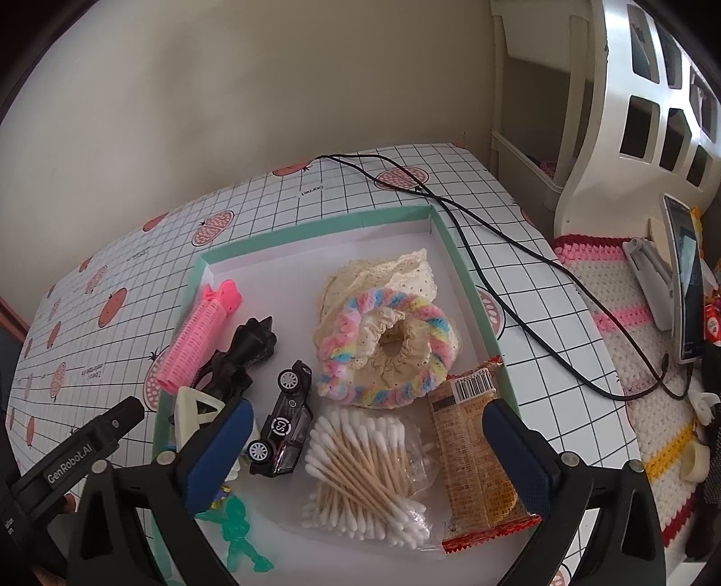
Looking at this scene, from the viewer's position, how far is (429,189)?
293 mm

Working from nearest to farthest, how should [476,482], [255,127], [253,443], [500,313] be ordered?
[476,482] < [253,443] < [500,313] < [255,127]

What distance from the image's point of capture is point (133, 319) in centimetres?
25.2

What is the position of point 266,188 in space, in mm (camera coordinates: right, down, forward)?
(-144, -189, 354)

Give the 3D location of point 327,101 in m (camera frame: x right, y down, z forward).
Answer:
(-0.061, -0.349, 0.343)

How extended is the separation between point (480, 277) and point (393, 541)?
19.2cm

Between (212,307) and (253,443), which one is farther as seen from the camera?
(212,307)

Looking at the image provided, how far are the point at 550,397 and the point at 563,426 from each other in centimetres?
2.3

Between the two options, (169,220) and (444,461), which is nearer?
(444,461)

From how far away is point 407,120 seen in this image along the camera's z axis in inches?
14.97

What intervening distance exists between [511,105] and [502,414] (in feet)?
1.63

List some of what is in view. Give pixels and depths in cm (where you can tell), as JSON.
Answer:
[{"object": "pink hair roller", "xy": [198, 336], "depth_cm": 17.4}, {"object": "phone", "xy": [685, 289]}, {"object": "small black toy car", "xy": [284, 426], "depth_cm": 13.6}, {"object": "black cable", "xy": [496, 266]}, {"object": "rainbow scrunchie", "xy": [383, 350]}, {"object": "orange snack packet", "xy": [476, 455], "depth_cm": 11.2}]

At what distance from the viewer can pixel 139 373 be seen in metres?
0.21

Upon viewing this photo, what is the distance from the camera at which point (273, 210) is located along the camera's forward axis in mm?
314

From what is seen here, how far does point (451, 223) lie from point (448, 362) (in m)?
0.18

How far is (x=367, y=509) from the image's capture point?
11.2 centimetres

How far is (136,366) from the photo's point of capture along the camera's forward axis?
0.696 feet

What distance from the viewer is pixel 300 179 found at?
13.77 inches
